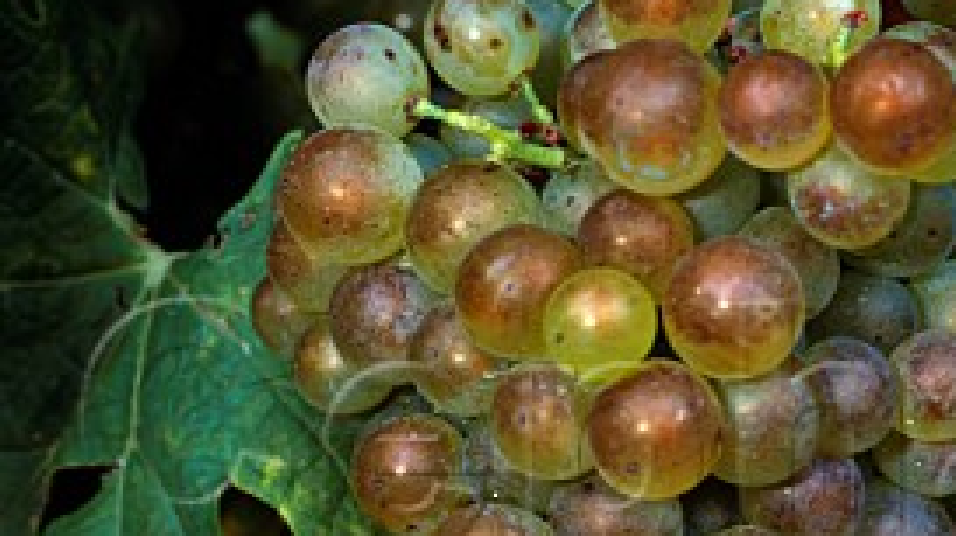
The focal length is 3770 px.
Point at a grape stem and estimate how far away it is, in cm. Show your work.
Location: (495, 134)
Edge pixels: (411, 103), (569, 162)
Size in pixels = sqrt((569 - 411)^2 + (162 - 103)^2) = 169 px
Physical size ≈ 1.8 cm
Distance from the camera = focal length * physical size / size in pixels = 3770 * 1.8 / 169 = 40.2 cm
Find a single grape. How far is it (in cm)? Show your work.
Location: (348, 194)
Edge pixels: (302, 246), (400, 141)
Size in pixels = sqrt((400 - 302)^2 + (246 - 141)^2) = 144 px
Physical size ≈ 1.5 cm
Distance from the camera = focal length * physical size / size in pixels = 3770 * 1.5 / 144 = 39.3 cm
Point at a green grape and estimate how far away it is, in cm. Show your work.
Location: (646, 113)
Edge pixels: (576, 64), (716, 162)
Size in pixels = sqrt((716 - 576)^2 + (162 - 64)^2) = 171 px
Physical size ≈ 1.7 cm
Distance from the camera = focal length * physical size / size in pixels = 3770 * 1.7 / 171 = 37.5 cm
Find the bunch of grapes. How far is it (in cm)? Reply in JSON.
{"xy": [695, 411], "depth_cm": 37.9}
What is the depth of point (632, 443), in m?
0.378
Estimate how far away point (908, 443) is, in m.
0.405
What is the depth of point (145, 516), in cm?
46.3
